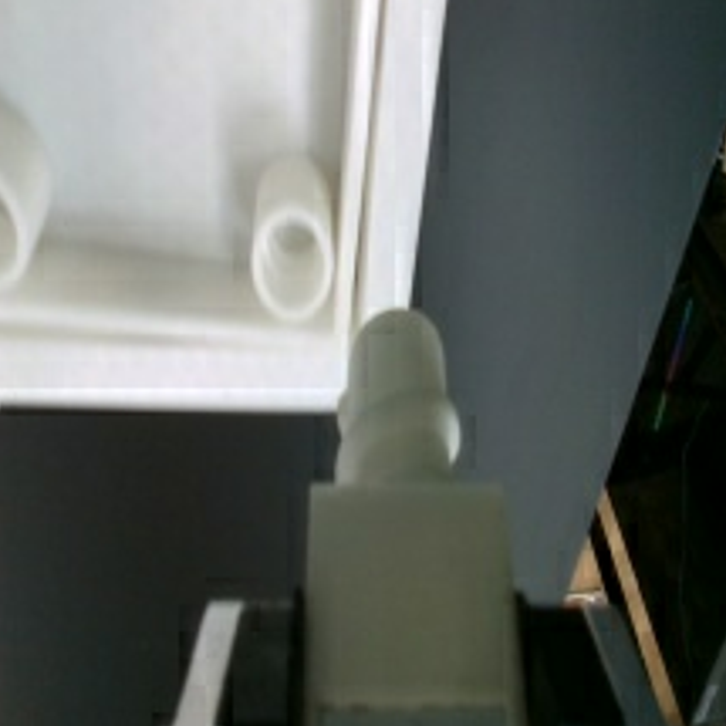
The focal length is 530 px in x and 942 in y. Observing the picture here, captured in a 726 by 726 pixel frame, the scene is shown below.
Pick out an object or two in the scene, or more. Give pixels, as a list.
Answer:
- leg (403, 525)

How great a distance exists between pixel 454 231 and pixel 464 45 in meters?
0.051

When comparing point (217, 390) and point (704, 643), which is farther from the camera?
point (704, 643)

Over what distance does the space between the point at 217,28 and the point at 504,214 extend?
0.137 metres

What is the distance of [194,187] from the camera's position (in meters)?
0.229

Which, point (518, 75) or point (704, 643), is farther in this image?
point (704, 643)

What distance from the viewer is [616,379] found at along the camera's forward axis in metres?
0.301

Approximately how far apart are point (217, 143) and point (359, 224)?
2.46 inches

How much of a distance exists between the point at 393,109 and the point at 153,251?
0.115m

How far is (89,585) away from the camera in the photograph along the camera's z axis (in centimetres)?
31.8

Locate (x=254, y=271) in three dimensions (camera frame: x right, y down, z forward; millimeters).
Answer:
(-44, -21, 218)

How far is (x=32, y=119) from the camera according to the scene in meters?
0.212

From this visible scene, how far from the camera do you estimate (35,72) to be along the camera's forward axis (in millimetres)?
206

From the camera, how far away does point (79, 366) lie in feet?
0.736

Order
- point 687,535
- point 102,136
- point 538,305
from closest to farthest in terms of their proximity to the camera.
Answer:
1. point 102,136
2. point 538,305
3. point 687,535

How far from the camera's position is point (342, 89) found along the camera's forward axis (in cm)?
21.9

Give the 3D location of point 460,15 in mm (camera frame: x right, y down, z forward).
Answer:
(40, -80, 217)

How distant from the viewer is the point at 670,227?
266 millimetres
